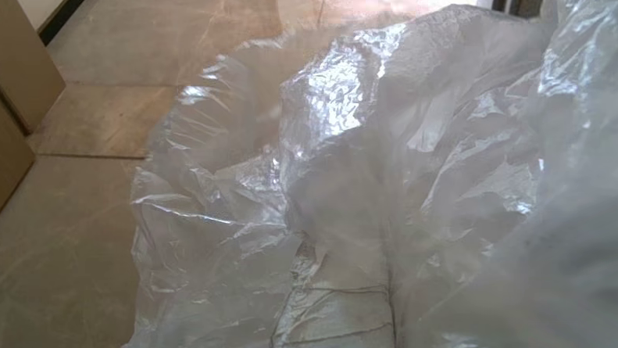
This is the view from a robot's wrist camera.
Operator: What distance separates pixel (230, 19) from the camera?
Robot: roughly 1.47 metres
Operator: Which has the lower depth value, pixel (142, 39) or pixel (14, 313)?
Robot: pixel (14, 313)
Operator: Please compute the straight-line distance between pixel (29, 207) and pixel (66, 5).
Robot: roughly 0.78 metres
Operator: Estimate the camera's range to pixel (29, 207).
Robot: roughly 1.05 metres
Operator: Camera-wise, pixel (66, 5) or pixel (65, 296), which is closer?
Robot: pixel (65, 296)
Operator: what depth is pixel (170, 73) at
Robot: roughly 1.31 metres
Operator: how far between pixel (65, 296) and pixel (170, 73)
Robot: roughly 0.64 metres
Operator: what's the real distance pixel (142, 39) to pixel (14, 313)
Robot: roughly 0.83 metres
